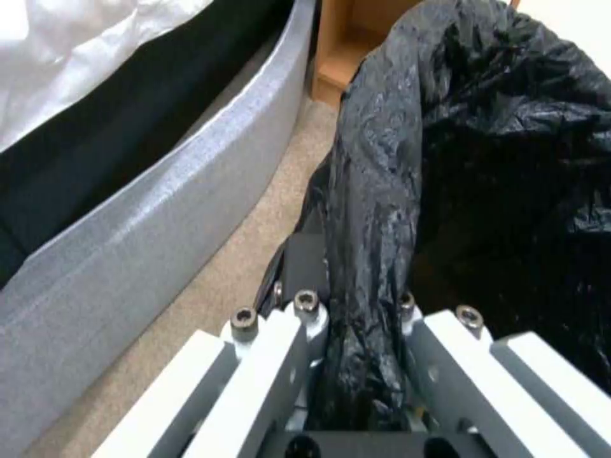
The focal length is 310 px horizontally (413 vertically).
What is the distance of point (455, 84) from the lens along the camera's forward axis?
158mm

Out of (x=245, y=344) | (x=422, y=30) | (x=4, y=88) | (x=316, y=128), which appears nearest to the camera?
(x=245, y=344)

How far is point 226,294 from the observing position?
55.2 cm

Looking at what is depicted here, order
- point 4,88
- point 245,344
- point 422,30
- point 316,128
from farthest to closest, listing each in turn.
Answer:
1. point 316,128
2. point 4,88
3. point 422,30
4. point 245,344

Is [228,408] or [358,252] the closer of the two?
[228,408]

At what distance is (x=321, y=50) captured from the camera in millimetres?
799

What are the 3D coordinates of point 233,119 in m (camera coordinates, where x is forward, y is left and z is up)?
(0.511, 0.121, 0.136)

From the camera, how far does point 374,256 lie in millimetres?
97

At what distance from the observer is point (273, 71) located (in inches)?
23.53

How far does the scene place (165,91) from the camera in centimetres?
41.1

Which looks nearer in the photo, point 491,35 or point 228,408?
point 228,408

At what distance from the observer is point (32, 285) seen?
12.83 inches

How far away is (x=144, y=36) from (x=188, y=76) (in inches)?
4.03

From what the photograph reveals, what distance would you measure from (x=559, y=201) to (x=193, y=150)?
1.401 feet

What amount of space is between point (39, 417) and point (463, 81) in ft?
1.75

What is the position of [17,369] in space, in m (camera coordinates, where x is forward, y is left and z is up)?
(0.336, 0.315, -0.113)

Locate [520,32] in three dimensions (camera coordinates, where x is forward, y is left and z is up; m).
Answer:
(0.155, -0.107, 0.074)

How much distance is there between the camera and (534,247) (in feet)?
0.64

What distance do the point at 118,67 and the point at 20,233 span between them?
160 millimetres

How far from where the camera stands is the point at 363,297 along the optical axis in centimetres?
9.3

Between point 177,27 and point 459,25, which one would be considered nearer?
point 459,25

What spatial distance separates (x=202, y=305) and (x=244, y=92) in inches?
11.25

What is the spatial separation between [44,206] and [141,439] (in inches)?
14.07
